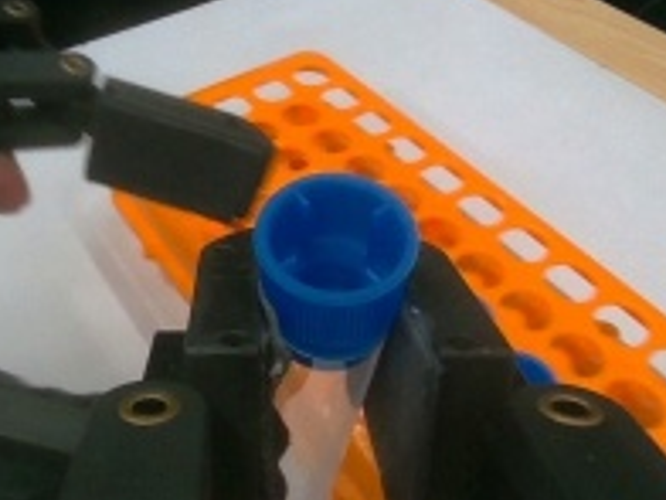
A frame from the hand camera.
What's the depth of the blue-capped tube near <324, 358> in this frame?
roughly 8.5 centimeters
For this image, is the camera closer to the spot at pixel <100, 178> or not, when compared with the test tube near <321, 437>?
no
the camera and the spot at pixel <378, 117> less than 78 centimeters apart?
yes
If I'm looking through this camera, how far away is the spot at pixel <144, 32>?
roughly 46.9 centimeters
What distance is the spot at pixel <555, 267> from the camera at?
roughly 28.3 centimeters
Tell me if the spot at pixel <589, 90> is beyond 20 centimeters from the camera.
yes
